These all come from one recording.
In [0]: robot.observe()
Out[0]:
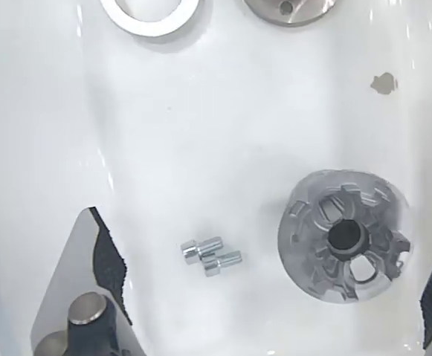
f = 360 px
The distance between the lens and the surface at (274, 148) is 0.207 metres.
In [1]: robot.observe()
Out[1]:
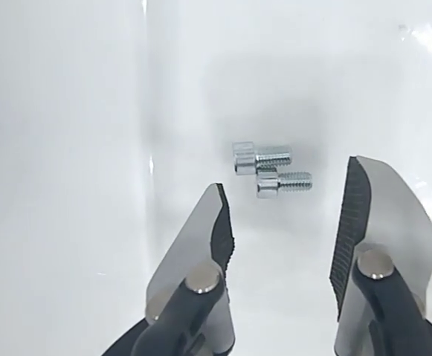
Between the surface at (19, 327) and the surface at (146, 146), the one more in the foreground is the surface at (146, 146).
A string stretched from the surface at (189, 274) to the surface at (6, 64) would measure 0.115 metres.
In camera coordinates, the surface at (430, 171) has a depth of 0.142 metres.
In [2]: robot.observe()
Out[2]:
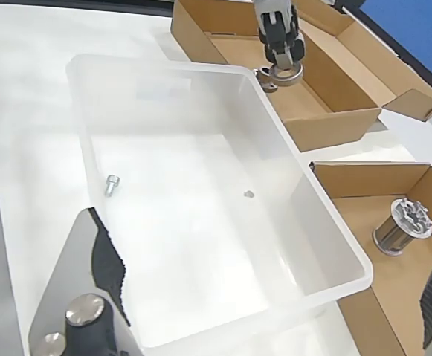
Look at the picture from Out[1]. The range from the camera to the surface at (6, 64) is 0.152 metres.
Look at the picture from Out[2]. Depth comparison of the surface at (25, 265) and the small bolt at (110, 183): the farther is the small bolt at (110, 183).
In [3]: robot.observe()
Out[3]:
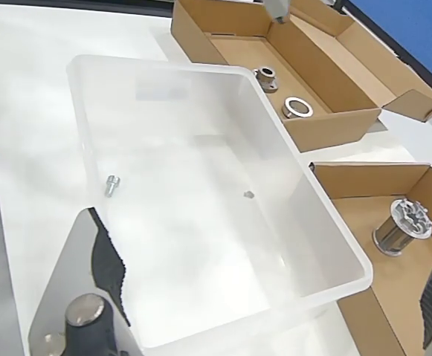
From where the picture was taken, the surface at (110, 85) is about 0.414 metres away.
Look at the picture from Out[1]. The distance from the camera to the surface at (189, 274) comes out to 0.090 metres.
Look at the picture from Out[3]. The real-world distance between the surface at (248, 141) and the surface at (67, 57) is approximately 0.257 metres.
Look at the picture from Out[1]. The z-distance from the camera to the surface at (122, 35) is 0.140 metres.
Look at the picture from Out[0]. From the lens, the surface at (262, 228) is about 0.216 metres away.
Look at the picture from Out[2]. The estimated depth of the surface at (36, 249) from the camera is 0.331 metres.
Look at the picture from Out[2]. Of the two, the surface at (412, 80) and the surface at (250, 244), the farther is the surface at (412, 80).
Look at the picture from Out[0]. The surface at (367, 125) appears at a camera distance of 0.195 metres.
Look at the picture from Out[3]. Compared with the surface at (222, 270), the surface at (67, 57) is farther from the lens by 0.149 metres.
